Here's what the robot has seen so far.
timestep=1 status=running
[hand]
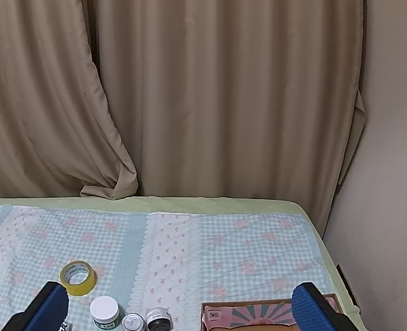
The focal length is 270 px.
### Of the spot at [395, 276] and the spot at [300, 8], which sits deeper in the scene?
It would be the spot at [300, 8].

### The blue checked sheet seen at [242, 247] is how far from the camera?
30.5 in, roughly.

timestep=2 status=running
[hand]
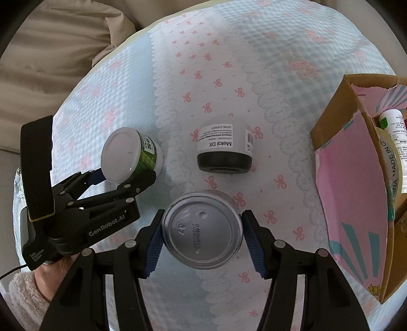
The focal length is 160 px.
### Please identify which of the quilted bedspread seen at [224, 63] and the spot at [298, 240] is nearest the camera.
the spot at [298, 240]

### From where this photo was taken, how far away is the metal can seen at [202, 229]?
The camera is 3.8 in from the metal can seen at [202, 229].

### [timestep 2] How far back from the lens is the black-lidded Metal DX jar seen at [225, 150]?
Roughly 5.1 in.

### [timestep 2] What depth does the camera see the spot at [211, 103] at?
Maybe 7.5 in.

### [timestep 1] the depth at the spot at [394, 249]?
Approximately 24.4 in.

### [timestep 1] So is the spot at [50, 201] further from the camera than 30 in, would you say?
yes

